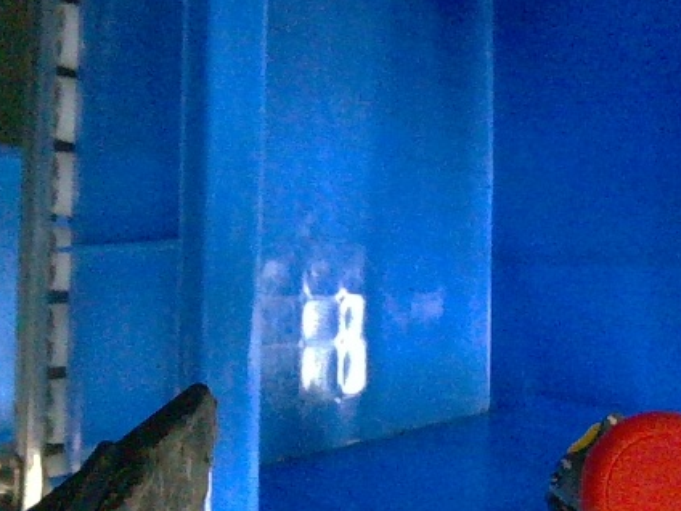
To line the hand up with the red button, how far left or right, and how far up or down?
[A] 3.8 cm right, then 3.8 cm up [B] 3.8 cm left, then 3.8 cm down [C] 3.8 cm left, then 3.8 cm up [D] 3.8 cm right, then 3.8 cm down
[D]
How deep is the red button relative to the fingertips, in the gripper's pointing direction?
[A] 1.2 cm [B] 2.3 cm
[A]
